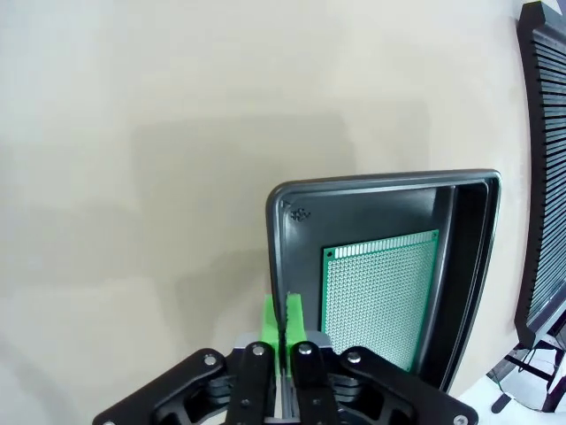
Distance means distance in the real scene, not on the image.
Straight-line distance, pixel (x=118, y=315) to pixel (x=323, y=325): 5 inches.
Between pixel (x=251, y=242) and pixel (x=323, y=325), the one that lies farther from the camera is pixel (x=251, y=242).
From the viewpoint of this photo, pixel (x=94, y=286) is 7 inches away.
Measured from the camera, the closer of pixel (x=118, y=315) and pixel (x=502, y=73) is pixel (x=118, y=315).
